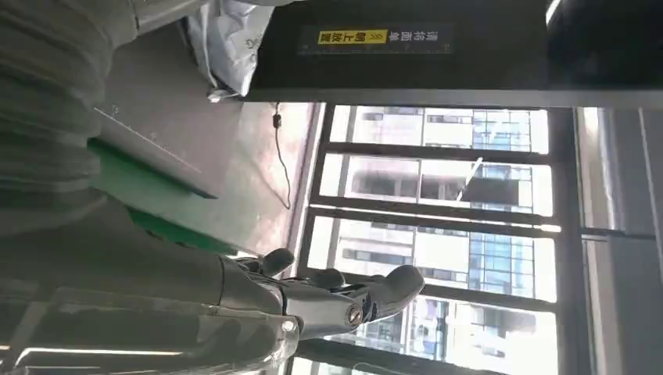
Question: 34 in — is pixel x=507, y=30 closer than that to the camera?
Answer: Yep

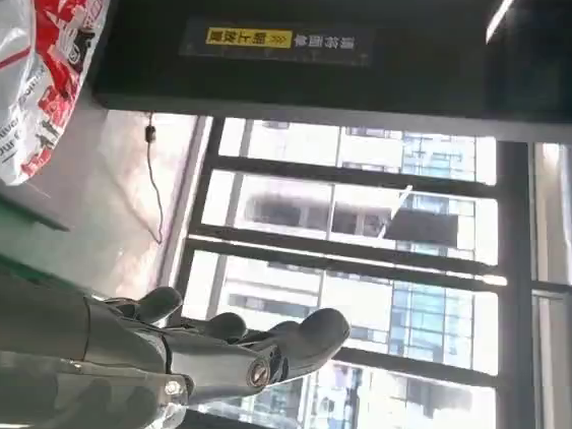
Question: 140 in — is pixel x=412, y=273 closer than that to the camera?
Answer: Yep

